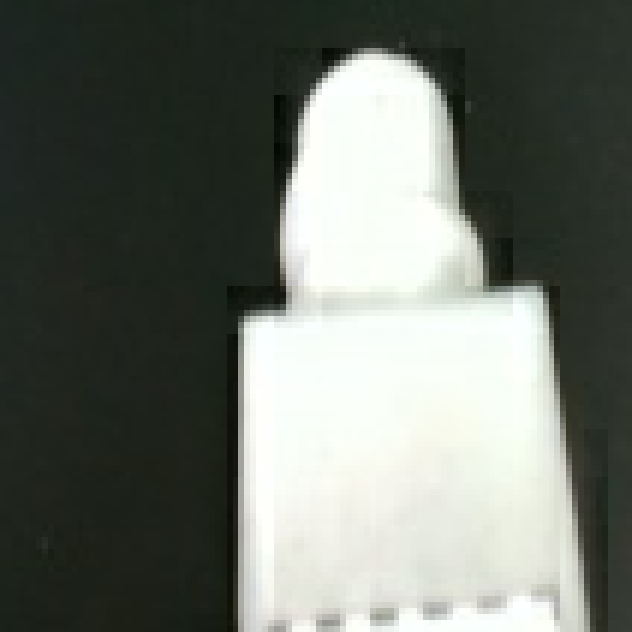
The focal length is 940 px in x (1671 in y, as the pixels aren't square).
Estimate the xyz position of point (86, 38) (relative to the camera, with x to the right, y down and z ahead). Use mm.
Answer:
(-36, -25, 152)

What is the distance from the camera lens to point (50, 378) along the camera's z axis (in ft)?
0.424

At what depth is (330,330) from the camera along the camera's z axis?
0.090m

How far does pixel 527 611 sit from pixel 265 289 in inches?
2.40

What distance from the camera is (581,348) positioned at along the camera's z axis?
0.127m

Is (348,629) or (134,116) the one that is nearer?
(348,629)

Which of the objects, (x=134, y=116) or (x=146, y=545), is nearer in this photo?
(x=146, y=545)

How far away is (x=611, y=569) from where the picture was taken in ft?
0.379

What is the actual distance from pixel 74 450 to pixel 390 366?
54 millimetres

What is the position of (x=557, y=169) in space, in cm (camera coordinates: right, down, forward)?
(3.6, -1.2, 13.8)

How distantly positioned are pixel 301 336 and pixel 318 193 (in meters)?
0.016

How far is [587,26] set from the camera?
148mm

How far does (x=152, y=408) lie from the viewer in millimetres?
127

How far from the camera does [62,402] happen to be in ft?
0.420

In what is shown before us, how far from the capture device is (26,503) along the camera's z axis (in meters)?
0.123

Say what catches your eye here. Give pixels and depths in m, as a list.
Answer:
- leg [408, 515]: 0.084 m

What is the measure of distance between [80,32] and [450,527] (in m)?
0.092

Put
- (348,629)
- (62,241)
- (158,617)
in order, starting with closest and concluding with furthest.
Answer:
(348,629) < (158,617) < (62,241)
